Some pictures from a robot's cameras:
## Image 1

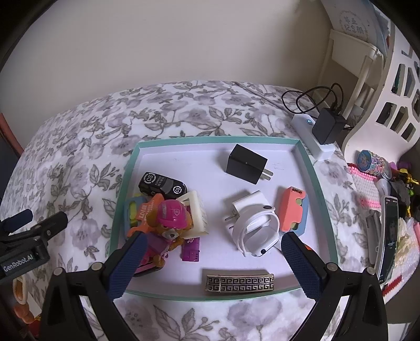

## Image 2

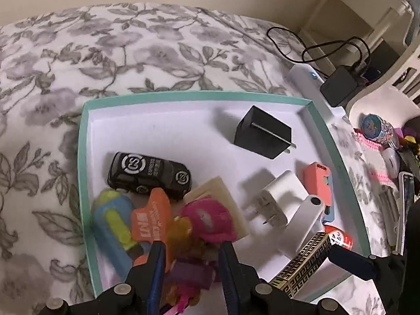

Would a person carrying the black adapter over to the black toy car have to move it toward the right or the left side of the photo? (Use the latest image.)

left

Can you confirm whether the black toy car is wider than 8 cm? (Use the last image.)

nope

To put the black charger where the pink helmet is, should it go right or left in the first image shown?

left

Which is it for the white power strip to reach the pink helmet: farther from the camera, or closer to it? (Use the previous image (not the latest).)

closer

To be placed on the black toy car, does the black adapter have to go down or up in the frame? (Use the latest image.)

down

